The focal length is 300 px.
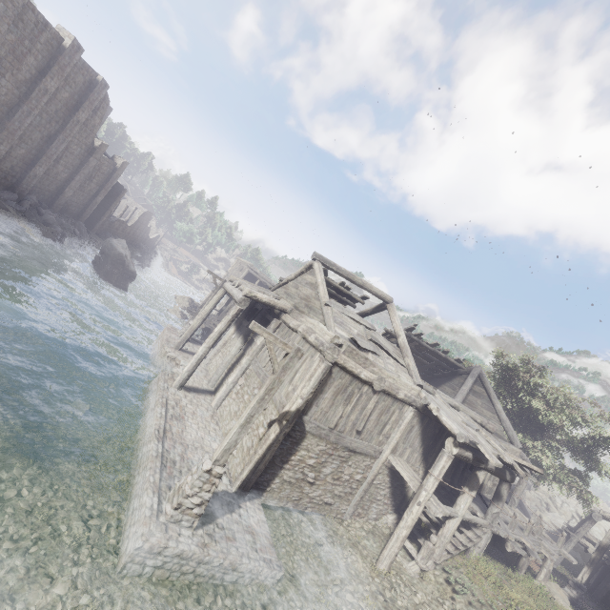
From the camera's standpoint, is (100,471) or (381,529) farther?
(381,529)

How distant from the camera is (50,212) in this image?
28594 millimetres

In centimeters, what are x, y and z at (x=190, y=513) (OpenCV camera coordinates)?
(-278, 504, 738)

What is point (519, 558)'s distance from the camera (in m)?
14.8

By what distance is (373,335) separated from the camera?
1242 centimetres

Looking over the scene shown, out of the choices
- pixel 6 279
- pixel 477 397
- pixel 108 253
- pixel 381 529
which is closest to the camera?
pixel 381 529

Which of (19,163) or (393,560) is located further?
(19,163)

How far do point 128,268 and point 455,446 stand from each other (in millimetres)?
31898

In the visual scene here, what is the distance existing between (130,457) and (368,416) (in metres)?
8.22

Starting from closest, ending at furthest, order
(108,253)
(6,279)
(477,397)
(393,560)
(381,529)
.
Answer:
(393,560)
(381,529)
(6,279)
(477,397)
(108,253)

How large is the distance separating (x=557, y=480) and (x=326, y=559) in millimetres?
22373

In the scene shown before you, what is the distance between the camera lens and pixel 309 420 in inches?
417

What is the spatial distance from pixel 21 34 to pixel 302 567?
32200 millimetres

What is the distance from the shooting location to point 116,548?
6.72 metres

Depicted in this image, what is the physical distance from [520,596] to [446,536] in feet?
15.0

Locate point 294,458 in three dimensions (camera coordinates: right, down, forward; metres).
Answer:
(-0.38, 5.39, 10.68)

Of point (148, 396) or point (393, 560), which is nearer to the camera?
point (393, 560)

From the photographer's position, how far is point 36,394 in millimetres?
9672

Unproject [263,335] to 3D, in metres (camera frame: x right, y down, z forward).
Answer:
(-1.01, 0.73, 7.43)

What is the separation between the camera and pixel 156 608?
19.9 feet

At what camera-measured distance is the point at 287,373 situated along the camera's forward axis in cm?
773

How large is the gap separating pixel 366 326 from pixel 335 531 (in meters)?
7.82

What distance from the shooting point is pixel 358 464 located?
12.0 m
